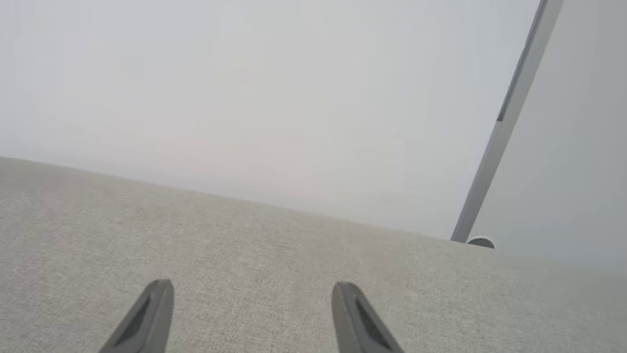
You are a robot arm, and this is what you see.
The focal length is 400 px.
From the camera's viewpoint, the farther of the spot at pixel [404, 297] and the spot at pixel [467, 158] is the spot at pixel [467, 158].
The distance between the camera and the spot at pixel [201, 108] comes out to 63.8 centimeters.
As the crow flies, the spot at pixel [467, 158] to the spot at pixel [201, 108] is 39.9 centimeters.
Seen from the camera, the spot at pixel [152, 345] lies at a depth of 7.8 centimeters.
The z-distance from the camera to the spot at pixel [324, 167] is 65.0 centimeters.
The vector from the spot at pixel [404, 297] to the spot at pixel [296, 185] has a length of 38.0 centimeters.
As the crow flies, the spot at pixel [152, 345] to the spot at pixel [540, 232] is 74.5 centimeters.
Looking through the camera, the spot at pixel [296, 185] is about 66.5 centimeters away.
